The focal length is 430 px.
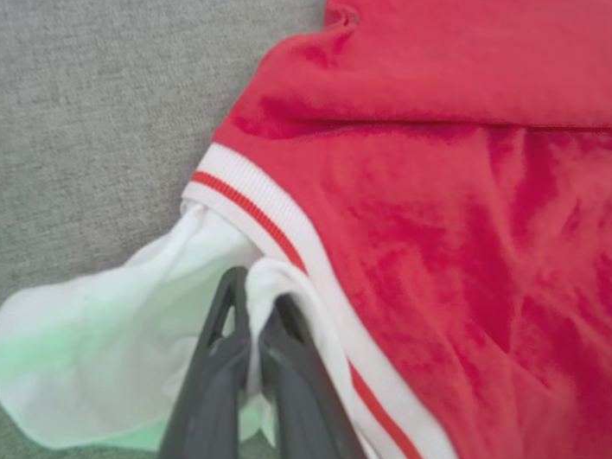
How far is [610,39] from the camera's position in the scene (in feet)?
0.62

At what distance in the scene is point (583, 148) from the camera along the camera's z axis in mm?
170

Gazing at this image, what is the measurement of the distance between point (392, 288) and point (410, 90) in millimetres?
66

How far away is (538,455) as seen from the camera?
134mm

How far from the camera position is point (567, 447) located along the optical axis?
0.450 feet

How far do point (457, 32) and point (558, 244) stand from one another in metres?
0.09

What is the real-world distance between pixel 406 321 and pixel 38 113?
12.5 centimetres

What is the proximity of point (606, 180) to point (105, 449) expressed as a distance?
18.8cm

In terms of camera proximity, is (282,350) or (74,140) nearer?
(282,350)

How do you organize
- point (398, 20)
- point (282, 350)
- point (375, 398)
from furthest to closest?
point (398, 20)
point (375, 398)
point (282, 350)

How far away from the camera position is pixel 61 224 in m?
0.11

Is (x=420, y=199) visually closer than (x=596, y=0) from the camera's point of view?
Yes

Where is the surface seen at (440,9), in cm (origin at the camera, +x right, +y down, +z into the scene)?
(5.4, -8.8, 17.2)

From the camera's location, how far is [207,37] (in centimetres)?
14.0

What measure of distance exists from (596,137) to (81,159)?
18.8 cm

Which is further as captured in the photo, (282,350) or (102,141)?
(102,141)

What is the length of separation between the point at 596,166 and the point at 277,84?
12.5 cm

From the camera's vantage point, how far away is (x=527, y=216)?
0.500ft

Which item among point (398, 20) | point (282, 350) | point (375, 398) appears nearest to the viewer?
point (282, 350)

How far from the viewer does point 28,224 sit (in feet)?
0.35

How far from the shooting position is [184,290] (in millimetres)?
105

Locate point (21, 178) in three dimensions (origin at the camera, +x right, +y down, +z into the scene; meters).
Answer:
(-0.080, -0.014, 0.109)

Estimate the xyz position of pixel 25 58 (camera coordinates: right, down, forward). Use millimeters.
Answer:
(-88, -54, 121)
